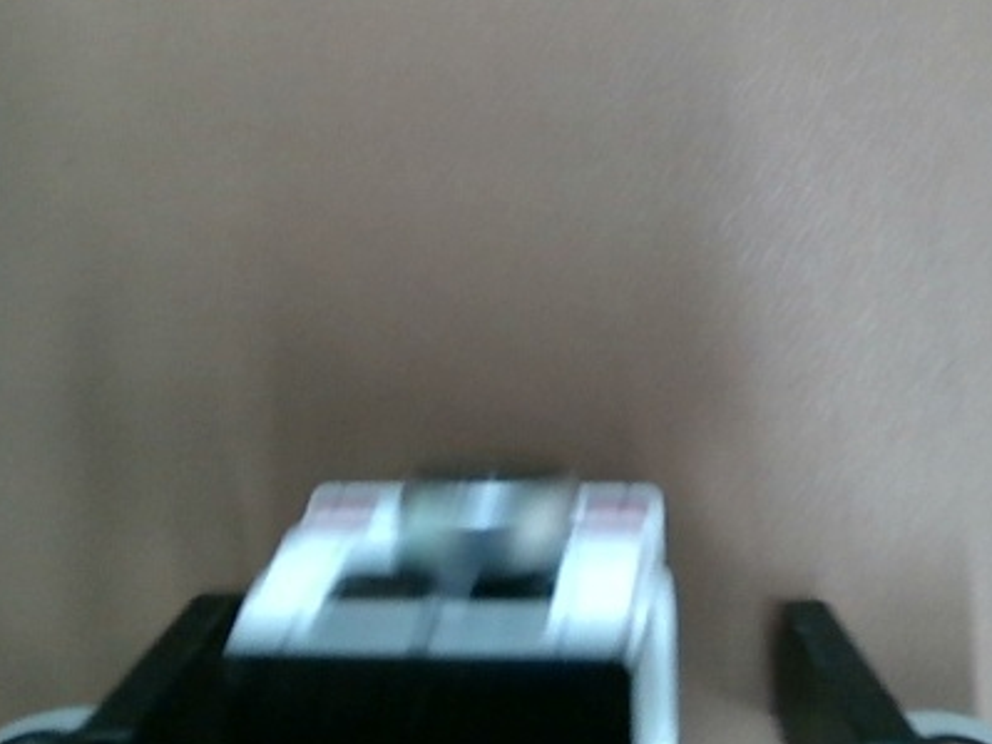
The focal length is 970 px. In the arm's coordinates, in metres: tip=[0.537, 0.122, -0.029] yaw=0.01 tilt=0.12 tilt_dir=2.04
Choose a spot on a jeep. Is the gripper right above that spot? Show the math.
Jeep: at (481, 603)
Spot straight below the gripper: (516, 616)
Gap right in the image ≈ 0.002 m
Gap up in the image ≈ 0.018 m
Image right, in the arm's axes = (cos(yaw), sin(yaw)) = (cos(0.01), sin(0.01)) = (1.000, 0.010)
Image up, in the arm's axes = (-sin(yaw), cos(yaw)) = (-0.010, 1.000)
Move = gap right × image right + gap up × image up = 0.002 × (1.000, 0.010) + 0.018 × (-0.010, 1.000) = (0.002, 0.018) m
New position = tip + move = (0.537, 0.122) + (0.002, 0.018) = (0.539, 0.140) m
Length of the move = √(0.002² + 0.018²) = 0.018 m
Lined up (within 0.02 m)? 0.018 < 0.02, so yes
